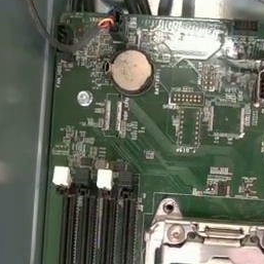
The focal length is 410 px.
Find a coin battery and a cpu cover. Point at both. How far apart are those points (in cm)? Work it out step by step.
Coin battery: pixel (133, 72), depth ≈ 19.9 cm
Cpu cover: pixel (216, 232), depth ≈ 19.7 cm
Offset across the image ≈ 8.8 cm
Depth offset = 19.9 - 19.7 = 0.2 cm
Total distance = √(offset across the image² + depth offset²) = √(8.8² + 0.2²) = 8.8 cm
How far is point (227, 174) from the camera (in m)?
0.203
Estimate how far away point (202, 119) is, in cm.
20.4
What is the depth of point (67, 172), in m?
0.188
